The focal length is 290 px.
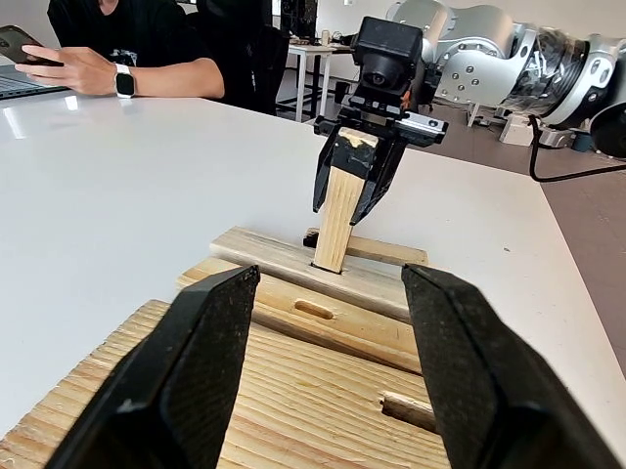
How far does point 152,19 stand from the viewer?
0.799 metres

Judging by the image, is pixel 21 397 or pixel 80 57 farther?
pixel 80 57

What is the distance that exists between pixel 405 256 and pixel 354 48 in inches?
7.67

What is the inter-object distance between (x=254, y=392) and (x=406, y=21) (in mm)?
301

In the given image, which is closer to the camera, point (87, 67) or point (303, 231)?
point (303, 231)

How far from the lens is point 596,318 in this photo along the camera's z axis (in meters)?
0.290

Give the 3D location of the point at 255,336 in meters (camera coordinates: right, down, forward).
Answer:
(-0.043, 0.055, 0.195)

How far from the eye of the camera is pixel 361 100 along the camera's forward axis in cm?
21.5

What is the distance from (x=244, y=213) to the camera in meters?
0.358

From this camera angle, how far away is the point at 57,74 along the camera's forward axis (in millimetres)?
570

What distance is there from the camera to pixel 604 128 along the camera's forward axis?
0.803ft

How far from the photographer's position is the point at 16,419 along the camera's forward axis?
161 mm

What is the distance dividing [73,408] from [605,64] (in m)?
0.422

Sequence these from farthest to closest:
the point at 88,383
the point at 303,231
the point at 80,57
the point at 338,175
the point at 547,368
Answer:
the point at 80,57 → the point at 303,231 → the point at 338,175 → the point at 88,383 → the point at 547,368

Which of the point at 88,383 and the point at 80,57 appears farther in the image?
the point at 80,57

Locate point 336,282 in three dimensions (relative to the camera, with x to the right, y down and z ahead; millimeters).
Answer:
(13, 25, 249)

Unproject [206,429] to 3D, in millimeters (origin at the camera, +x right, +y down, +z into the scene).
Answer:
(-24, 37, 63)

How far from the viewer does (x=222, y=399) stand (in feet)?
0.233

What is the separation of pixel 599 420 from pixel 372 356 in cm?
16.7

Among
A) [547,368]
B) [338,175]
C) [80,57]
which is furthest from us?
[80,57]

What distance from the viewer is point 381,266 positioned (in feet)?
1.007

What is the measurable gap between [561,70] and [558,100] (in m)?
0.022
